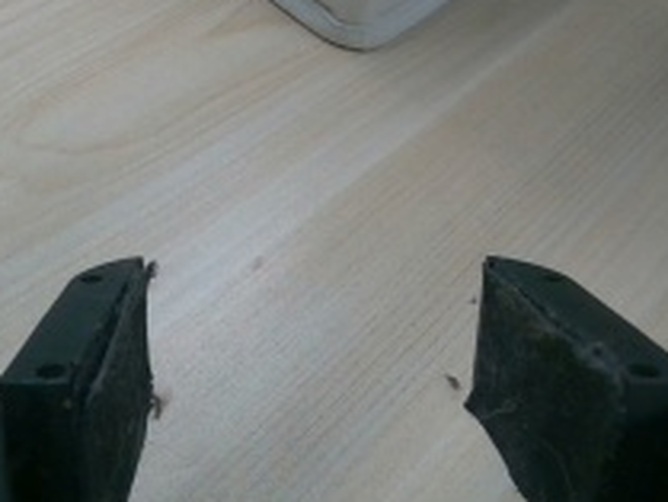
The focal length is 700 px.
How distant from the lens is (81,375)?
0.070 meters

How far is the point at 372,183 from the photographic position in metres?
0.199

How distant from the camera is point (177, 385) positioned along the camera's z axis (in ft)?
0.516

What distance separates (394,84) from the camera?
220 millimetres

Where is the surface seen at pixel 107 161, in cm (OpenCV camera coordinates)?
(-6.2, -2.5, 18.6)

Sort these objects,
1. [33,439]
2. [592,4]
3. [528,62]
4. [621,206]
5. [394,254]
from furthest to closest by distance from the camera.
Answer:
[592,4]
[528,62]
[621,206]
[394,254]
[33,439]

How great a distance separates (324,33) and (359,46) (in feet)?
0.039

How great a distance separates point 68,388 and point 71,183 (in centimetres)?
12.5

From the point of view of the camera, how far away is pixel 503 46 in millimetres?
238

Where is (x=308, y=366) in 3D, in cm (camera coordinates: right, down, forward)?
(-0.6, 2.8, 16.6)

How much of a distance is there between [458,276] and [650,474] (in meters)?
0.113

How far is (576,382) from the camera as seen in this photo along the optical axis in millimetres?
82

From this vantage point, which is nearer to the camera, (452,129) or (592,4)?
(452,129)

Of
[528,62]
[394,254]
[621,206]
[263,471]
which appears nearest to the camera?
[263,471]

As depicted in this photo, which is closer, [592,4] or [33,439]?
[33,439]

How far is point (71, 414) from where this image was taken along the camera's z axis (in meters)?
0.067

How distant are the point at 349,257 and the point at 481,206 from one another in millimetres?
43

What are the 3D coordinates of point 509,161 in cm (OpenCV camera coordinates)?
(5.1, -2.6, 21.3)

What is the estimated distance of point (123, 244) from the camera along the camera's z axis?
17.4 centimetres

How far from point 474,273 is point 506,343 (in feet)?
0.301

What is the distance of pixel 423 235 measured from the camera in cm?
19.3

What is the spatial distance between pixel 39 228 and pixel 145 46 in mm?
71
